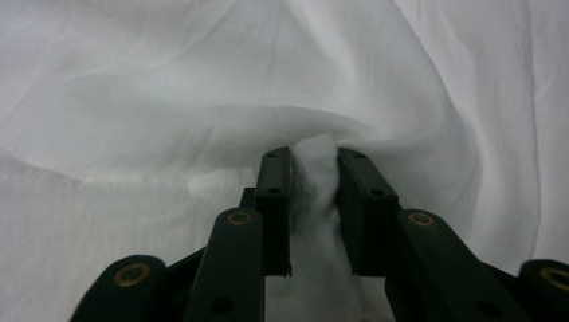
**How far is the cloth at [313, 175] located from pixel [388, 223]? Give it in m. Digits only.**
0.033

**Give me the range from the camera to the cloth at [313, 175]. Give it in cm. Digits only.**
9.9

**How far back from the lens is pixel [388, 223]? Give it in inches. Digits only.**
2.9

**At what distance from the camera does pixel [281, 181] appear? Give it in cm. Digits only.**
8.3

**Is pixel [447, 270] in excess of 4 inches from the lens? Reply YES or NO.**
NO

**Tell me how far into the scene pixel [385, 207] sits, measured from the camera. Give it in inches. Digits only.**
2.9

